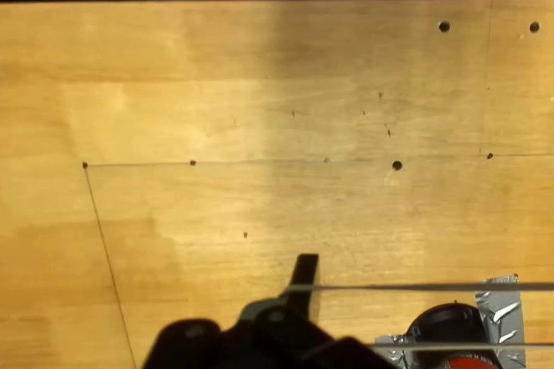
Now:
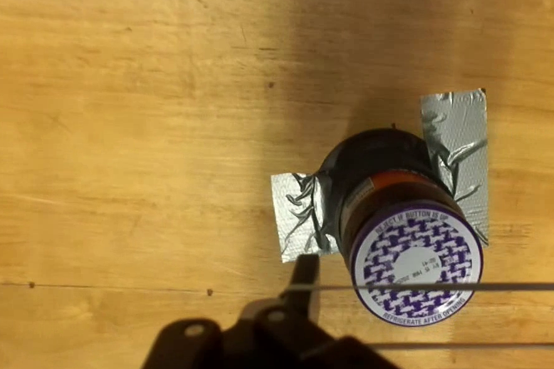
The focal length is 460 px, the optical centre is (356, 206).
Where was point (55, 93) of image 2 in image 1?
[236, 303]
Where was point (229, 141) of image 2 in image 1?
[346, 320]
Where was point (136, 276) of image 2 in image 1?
out of view
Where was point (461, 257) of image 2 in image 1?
out of view
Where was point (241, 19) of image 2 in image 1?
[352, 250]
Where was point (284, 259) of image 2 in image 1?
out of view
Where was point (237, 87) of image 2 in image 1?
[350, 289]
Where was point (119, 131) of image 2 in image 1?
hidden
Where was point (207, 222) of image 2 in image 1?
out of view
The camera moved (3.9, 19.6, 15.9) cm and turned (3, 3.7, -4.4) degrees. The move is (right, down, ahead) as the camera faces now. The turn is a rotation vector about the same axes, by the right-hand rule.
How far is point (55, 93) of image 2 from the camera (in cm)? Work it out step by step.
Match in image 1: (236, 303)
Lens distortion: small
Corrected for the turn = (236, 303) rotated by (-3, -3.7, 4.4) degrees = (194, 320)
Shift in y = 320 - 93 = 227 px
Pixels from centre = 320 - 206 = 114 px
Depth = (focal length * move down - pixels from centre * move ahead) / shift = (460 * 19.6 - 114 * 15.9) / 227 = (9016 - 1812.6) / 227 = 7203.4 / 227 = 31.7 cm
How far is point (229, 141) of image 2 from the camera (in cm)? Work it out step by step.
Match in image 1: (346, 320)
Lens distortion: small
Corrected for the turn = (346, 320) rotated by (-3, -3.7, 4.4) degrees = (306, 344)
Shift in y = 344 - 141 = 203 px
Pixels from centre = 344 - 206 = 138 px
Depth = (focal length * move down - pixels from centre * move ahead) / shift = (460 * 19.6 - 138 * 15.9) / 203 = (9016 - 2194.2) / 203 = 6821.8 / 203 = 33.6 cm
